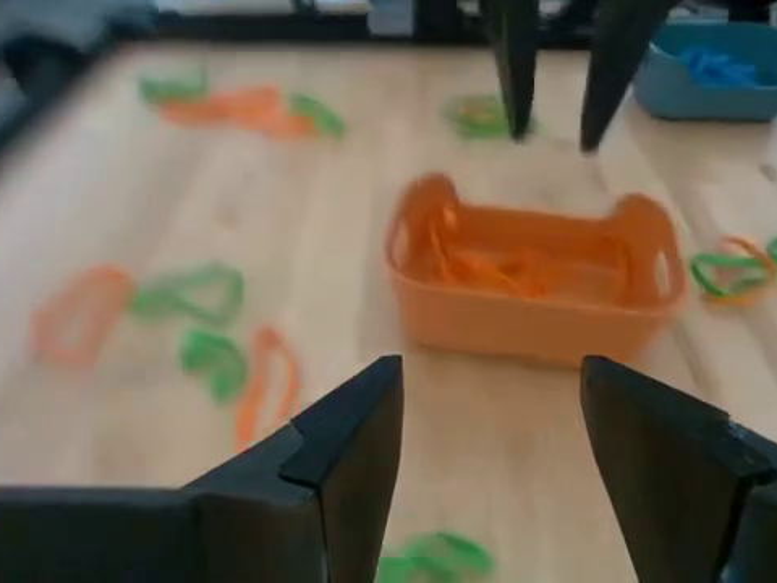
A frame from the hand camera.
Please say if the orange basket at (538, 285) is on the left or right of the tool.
Right.

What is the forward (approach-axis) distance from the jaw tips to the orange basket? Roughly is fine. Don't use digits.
Twenty-one centimetres.

